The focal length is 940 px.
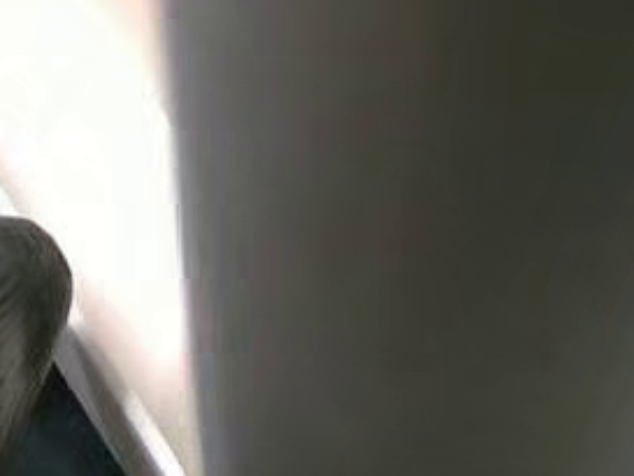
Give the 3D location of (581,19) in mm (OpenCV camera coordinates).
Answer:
(20, -17, 71)

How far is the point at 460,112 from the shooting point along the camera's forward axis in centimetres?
8.2

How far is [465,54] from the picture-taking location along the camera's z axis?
7.9cm

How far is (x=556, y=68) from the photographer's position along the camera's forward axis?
74mm

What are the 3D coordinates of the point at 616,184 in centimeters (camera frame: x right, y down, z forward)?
(2.4, -0.4, 7.8)

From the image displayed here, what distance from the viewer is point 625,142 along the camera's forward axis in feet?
0.247

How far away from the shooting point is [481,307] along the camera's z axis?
0.290ft

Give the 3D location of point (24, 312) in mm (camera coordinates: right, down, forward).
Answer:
(-26, 6, 81)

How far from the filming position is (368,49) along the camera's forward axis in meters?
0.091

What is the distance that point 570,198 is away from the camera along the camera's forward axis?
80mm

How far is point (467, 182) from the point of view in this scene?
8.4cm

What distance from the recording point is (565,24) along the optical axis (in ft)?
0.235
